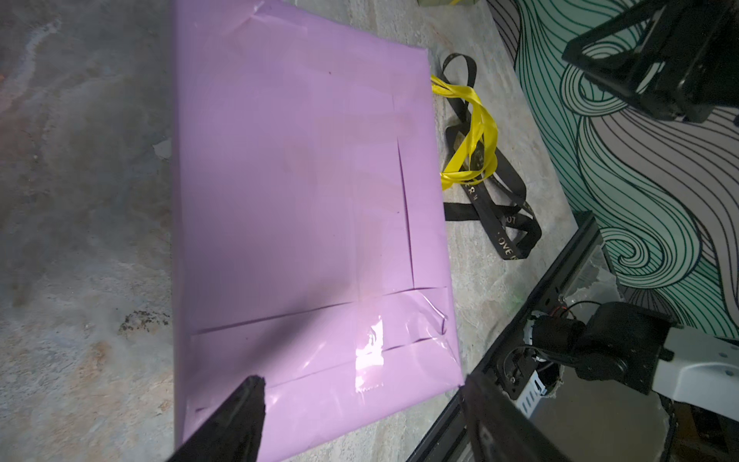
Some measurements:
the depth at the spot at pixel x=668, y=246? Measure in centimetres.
Around 49.3 centimetres.
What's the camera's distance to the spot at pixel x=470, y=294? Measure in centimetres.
Estimated at 37.2 centimetres.
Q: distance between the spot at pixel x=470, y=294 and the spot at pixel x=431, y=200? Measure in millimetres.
Straight line: 241 millimetres.
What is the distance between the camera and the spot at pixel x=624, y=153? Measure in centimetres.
The depth is 47.7 centimetres.
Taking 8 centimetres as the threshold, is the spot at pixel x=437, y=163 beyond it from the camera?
Yep
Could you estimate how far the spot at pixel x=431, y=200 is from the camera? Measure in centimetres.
Roughly 18.1 centimetres from the viewpoint.
